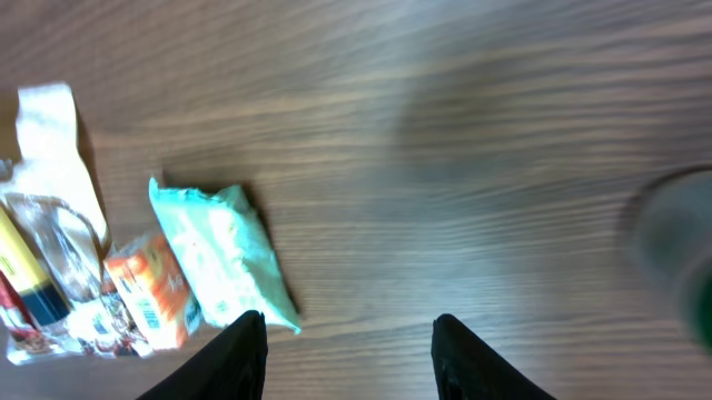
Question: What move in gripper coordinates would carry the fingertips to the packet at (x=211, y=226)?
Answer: 8.6 cm left, then 3.4 cm down, then 11.9 cm forward.

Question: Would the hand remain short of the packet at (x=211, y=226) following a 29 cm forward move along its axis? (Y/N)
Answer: N.

